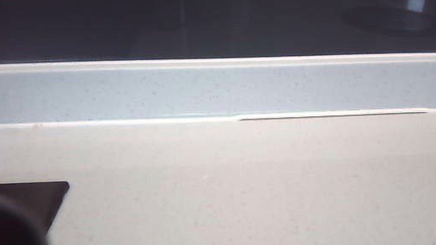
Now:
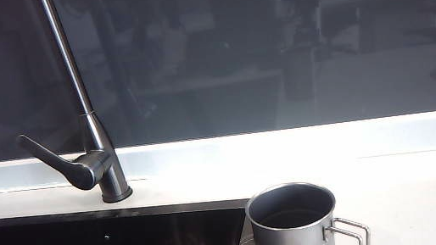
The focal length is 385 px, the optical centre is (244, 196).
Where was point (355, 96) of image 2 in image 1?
[239, 14]
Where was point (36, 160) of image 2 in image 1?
out of view
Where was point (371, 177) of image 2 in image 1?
[257, 153]
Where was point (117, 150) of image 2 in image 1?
out of view
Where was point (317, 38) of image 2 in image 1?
out of view
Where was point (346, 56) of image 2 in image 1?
out of view
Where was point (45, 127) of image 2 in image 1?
out of view
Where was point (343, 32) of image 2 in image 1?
out of view
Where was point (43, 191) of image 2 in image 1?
out of view
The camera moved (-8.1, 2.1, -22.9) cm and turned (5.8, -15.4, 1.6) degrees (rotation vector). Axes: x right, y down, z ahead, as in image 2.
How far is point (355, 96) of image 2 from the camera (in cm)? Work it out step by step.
In image 1: (239, 14)
Lens distortion: small
With the camera's turn undone = (239, 14) rotated by (-5.8, 15.4, -1.6) degrees = (338, 54)
Shift in y = 54 - 96 = -42 px
Pixels from centre = 54 - 196 = -142 px
Depth = (focal length * move down - pixels from centre * move ahead) / shift = (385 * 2.1 - (-142) * (-22.9)) / (-42) = (808.5 - 3251.8) / (-42) = -2443.3 / (-42) = 58.2 cm
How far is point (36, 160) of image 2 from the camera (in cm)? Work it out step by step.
In image 1: out of view, so can't triangulate
Depth by eye ≈ 68.6 cm
